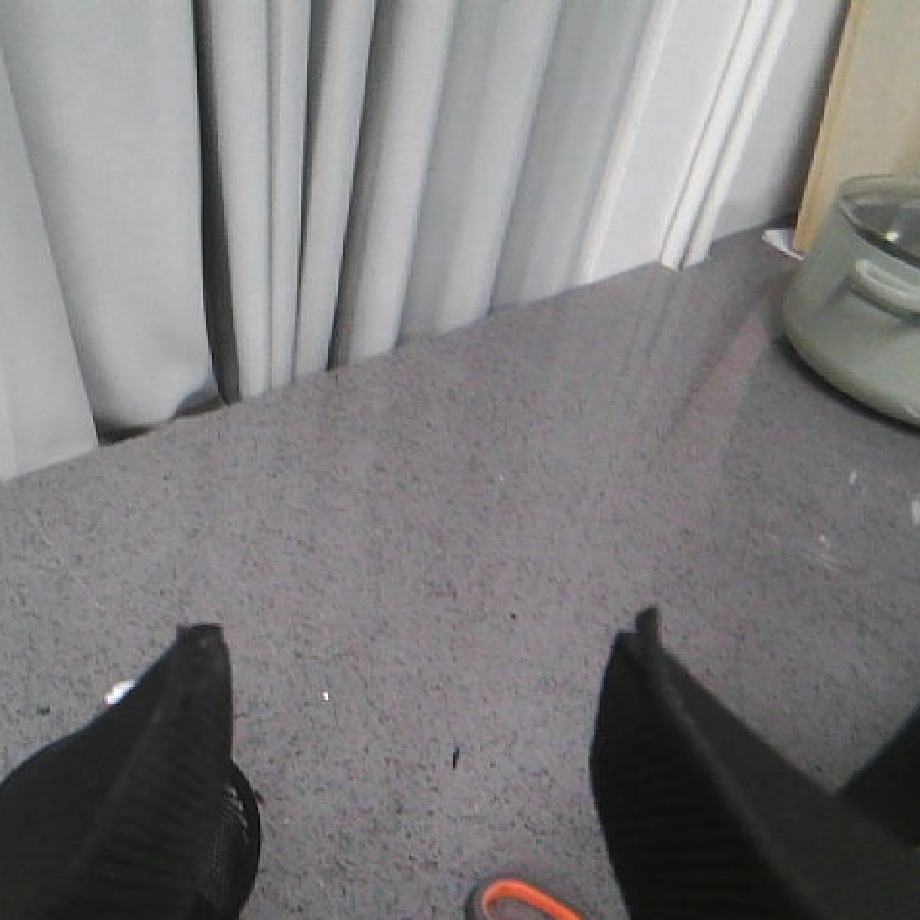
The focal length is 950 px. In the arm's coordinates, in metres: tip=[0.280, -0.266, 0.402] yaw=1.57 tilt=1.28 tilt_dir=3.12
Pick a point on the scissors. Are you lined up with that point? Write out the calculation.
Scissors: pixel (502, 888)
Spot straight below the gripper: below the image
Gap right in the image ≈ 0.078 m
Gap up in the image ≈ 0.135 m
Image right, in the arm's axes = (cos(yaw), sin(yaw)) = (cos(1.57), sin(1.57)) = (0.001, 1.000)
Image up, in the arm's axes = (-sin(yaw), cos(yaw)) = (-1.000, 0.001)
Move = gap right * image right + gap up * image up = 0.078 * (0.001, 1.000) + 0.135 * (-1.000, 0.001) = (-0.135, 0.078) m
Target = tip + move = (0.280, -0.266) + (-0.135, 0.078) = (0.145, -0.188) m
Length of the move = sqrt((-0.135)^2 + 0.078^2) = 0.156 m
Lined up (within 0.02 m)? 0.156 >= 0.02, so no
